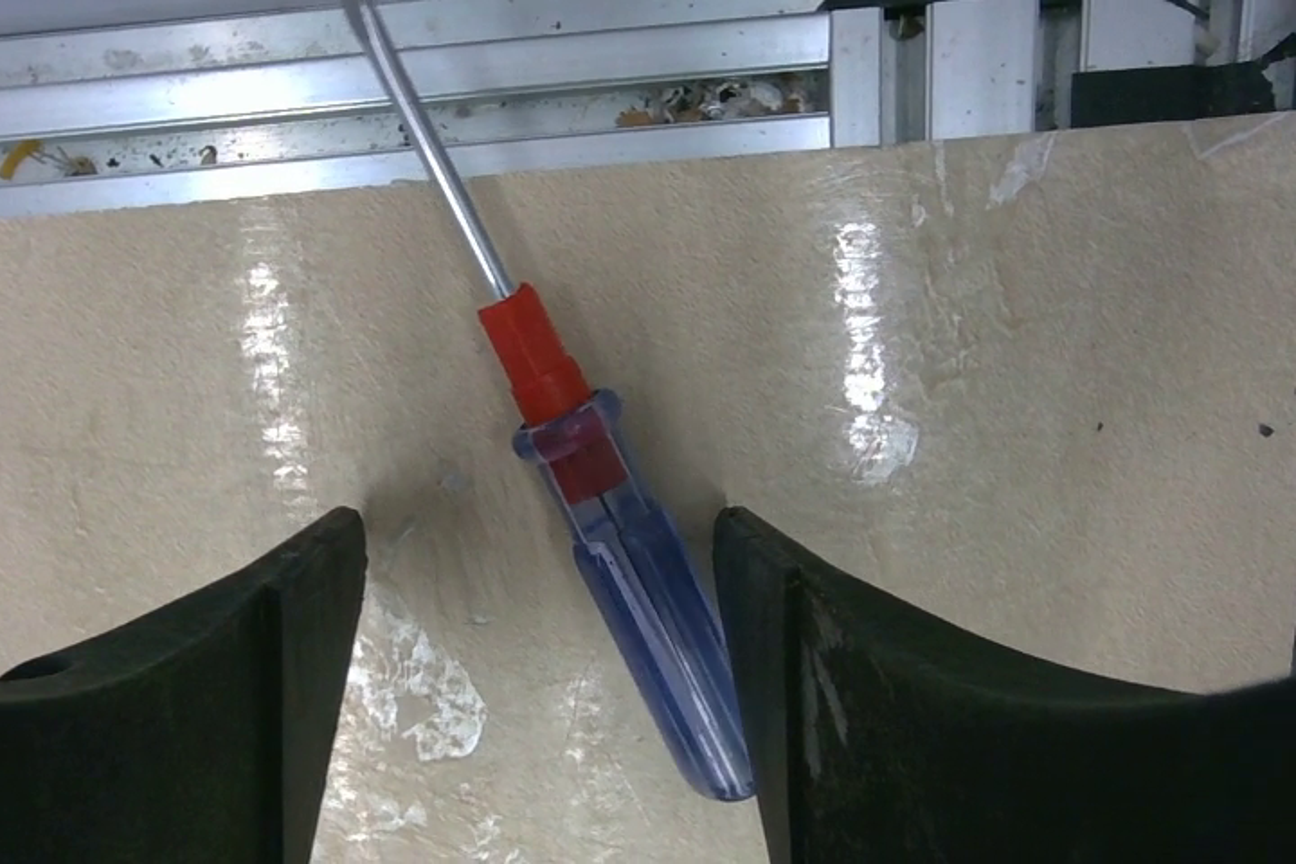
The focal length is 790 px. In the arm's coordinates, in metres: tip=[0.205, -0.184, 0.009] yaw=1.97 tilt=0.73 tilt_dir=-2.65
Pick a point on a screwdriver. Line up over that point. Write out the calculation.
Screwdriver: at (630, 549)
Where the gripper would land: (542, 516)
Error right in the picture ≈ 0.017 m
Error up in the picture ≈ -0.003 m
Picture right, in the arm's axes = (cos(yaw), sin(yaw)) = (cos(1.97), sin(1.97)) = (-0.389, 0.921)
Picture up, in the arm's axes = (-sin(yaw), cos(yaw)) = (-0.921, -0.389)
Move = error right · picture right + error up · picture up = 0.017 · (-0.389, 0.921) + (-0.003) · (-0.921, -0.389) = (-0.004, 0.017) m
Goal = tip + move = (0.205, -0.184) + (-0.004, 0.017) = (0.201, -0.167) m
Length of the move = √((-0.004)² + 0.017²) = 0.017 m
Lined up before the move (within 0.02 m)? 0.017 < 0.02, so yes
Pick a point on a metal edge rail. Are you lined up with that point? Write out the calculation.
Metal edge rail: at (783, 134)
Where the gripper would land: (542, 516)
Error right in the picture ≈ 0.048 m
Error up in the picture ≈ 0.075 m
Picture right, in the arm's axes = (cos(yaw), sin(yaw)) = (cos(1.97), sin(1.97)) = (-0.389, 0.921)
Picture up, in the arm's axes = (-sin(yaw), cos(yaw)) = (-0.921, -0.389)
Move = error right · picture right + error up · picture up = 0.048 · (-0.389, 0.921) + 0.075 · (-0.921, -0.389) = (-0.088, 0.015) m
Goal = tip + move = (0.205, -0.184) + (-0.088, 0.015) = (0.117, -0.169) m
Length of the move = √((-0.088)² + 0.015²) = 0.089 m
Lined up (within 0.02 m)? 0.089 ≥ 0.02, so no
